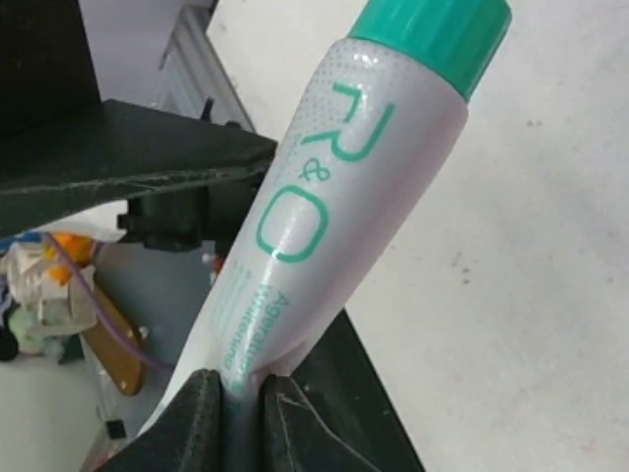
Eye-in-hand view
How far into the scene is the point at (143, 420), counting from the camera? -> It's 87.9 cm away.
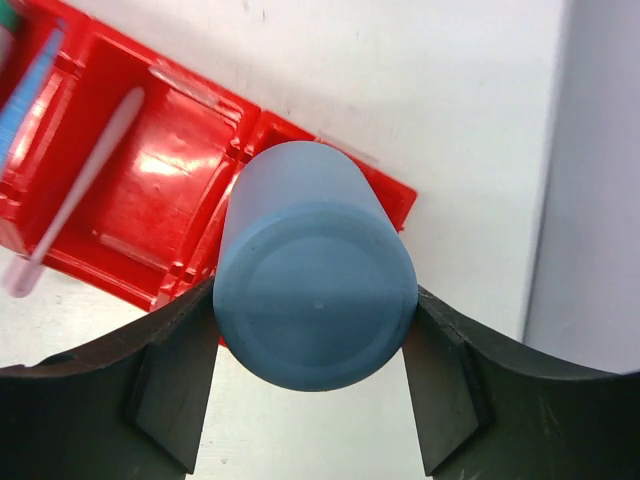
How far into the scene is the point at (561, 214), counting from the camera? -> It's 36.9 cm away.
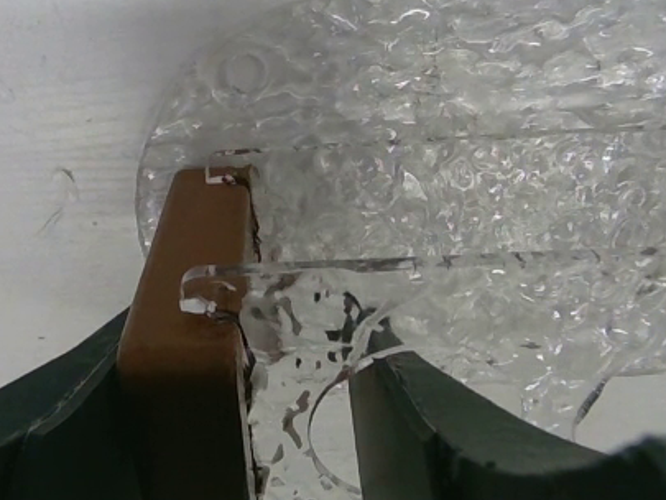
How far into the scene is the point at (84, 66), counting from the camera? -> It's 14.9 cm away.
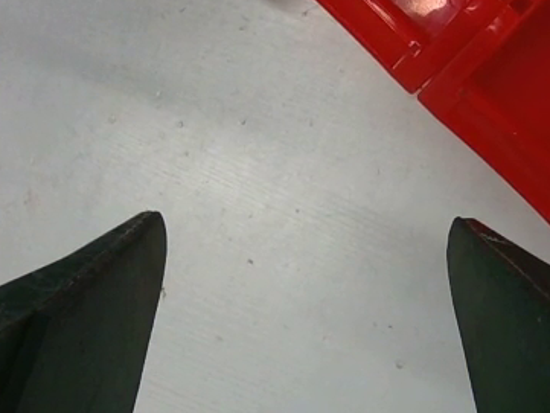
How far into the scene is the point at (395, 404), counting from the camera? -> It's 34.8 cm away.
